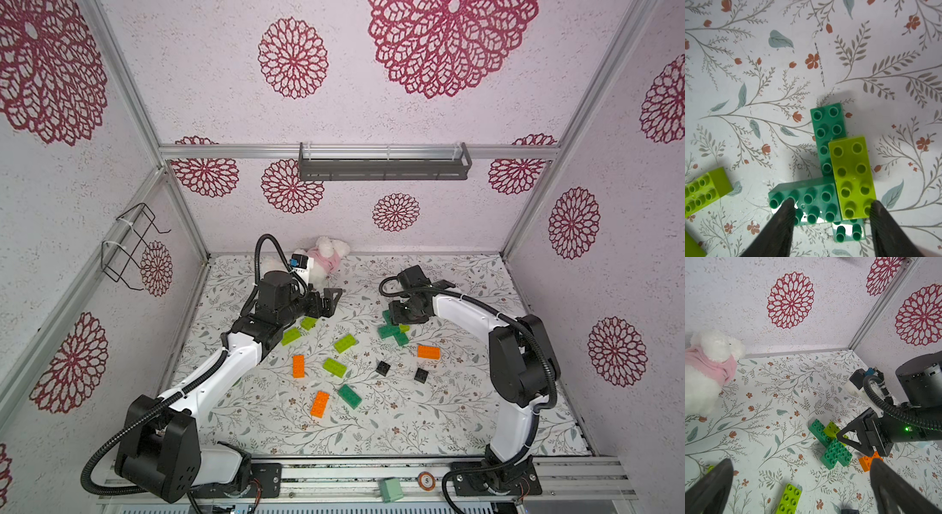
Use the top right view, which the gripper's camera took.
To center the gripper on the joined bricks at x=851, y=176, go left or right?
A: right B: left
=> A
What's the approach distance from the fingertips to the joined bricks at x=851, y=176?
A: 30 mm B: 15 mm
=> A
